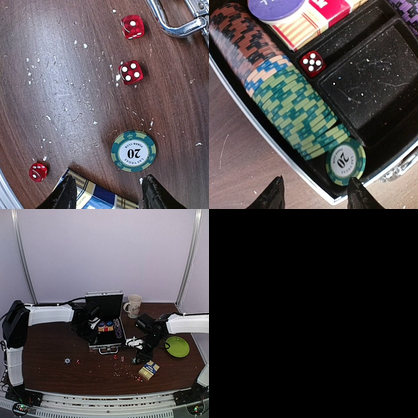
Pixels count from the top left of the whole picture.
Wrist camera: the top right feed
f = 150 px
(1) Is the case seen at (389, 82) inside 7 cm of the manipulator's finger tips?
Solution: No.
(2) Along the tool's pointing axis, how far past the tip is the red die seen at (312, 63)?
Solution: The red die seen at (312, 63) is 4.7 cm ahead.
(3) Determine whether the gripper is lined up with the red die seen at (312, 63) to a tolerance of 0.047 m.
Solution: No.
